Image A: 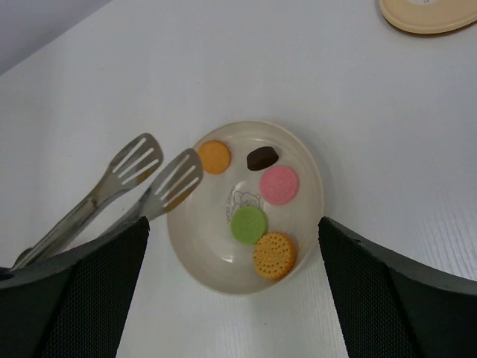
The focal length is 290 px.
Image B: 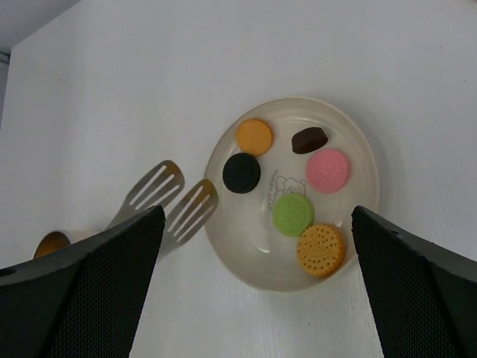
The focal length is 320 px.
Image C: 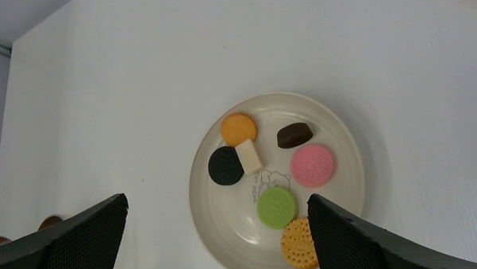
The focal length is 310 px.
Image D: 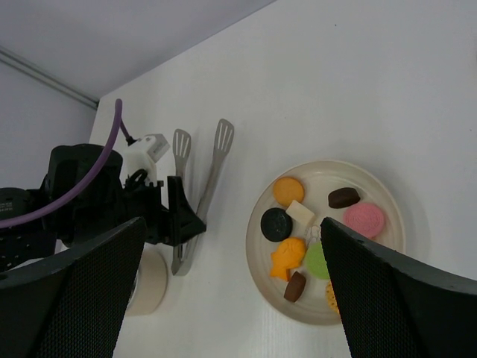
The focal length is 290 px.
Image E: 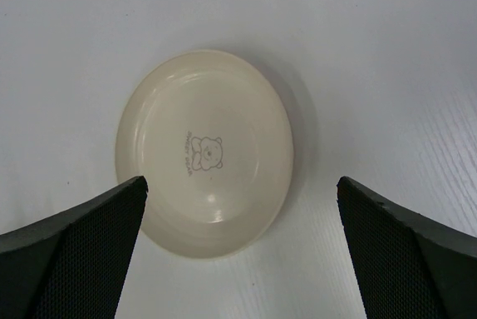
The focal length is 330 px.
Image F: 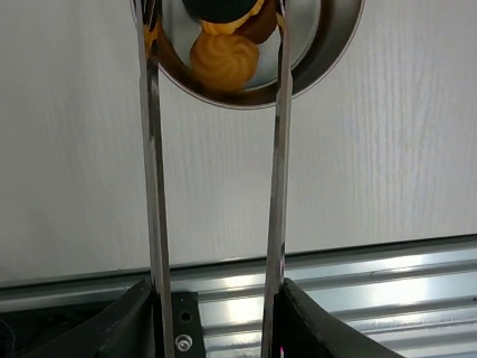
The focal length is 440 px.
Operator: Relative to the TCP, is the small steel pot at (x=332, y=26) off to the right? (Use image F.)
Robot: yep
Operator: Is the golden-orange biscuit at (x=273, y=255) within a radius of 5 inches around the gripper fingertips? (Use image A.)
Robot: nope
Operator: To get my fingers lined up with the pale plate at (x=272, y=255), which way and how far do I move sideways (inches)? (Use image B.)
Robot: right 0.5
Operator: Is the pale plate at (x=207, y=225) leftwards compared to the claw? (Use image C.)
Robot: yep
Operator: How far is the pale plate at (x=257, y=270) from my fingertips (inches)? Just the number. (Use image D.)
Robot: 10.3
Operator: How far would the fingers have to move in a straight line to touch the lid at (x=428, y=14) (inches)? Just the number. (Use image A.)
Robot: 11.9
